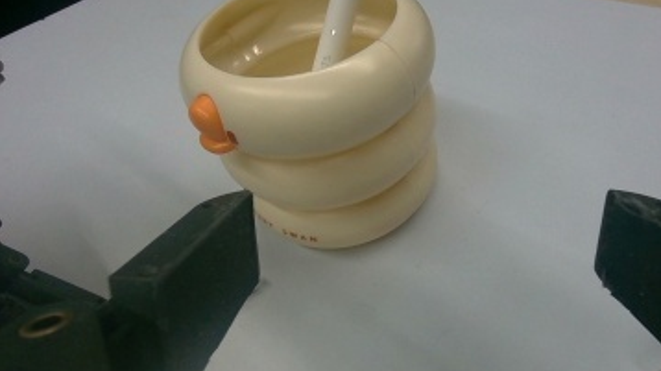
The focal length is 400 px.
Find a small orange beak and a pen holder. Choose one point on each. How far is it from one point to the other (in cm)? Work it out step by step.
Small orange beak: pixel (216, 139), depth ≈ 13.8 cm
Pen holder: pixel (320, 135), depth ≈ 13.5 cm
Offset across the image ≈ 3.6 cm
Depth offset = 13.8 - 13.5 = 0.3 cm
Total distance = sqrt(offset across the image^2 + depth offset^2) = sqrt(3.6^2 + 0.3^2) = 3.6 cm
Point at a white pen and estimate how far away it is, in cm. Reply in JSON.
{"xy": [325, 52], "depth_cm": 17.0}
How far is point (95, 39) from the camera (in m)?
0.360
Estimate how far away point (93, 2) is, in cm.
40.9
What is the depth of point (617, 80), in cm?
25.2
